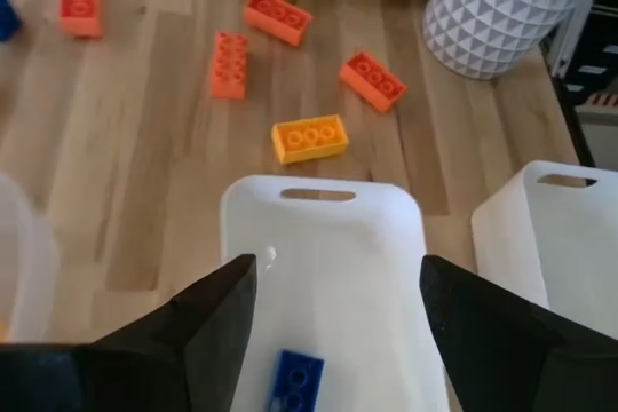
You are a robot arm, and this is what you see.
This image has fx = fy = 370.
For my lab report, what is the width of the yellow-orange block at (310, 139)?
1.4 in.
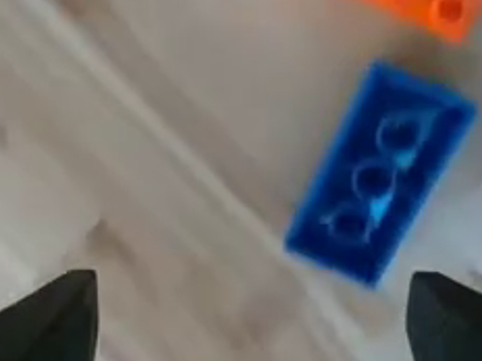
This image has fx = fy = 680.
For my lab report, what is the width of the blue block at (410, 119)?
1.2 in.
